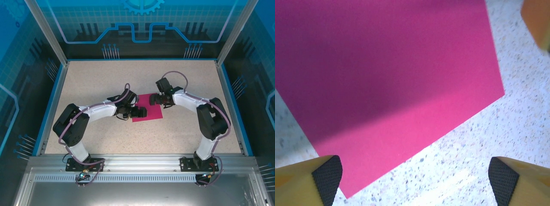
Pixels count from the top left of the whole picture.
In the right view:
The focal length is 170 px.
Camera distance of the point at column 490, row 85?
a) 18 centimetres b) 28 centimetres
a
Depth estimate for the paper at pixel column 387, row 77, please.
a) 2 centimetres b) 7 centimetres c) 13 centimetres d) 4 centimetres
c
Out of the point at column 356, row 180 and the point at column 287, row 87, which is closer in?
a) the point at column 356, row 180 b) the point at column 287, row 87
b
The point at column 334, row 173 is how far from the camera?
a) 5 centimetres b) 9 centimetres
b
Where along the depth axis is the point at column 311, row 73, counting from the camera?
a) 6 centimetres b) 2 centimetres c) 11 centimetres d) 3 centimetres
c
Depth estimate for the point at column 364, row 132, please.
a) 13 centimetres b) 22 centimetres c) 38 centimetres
a
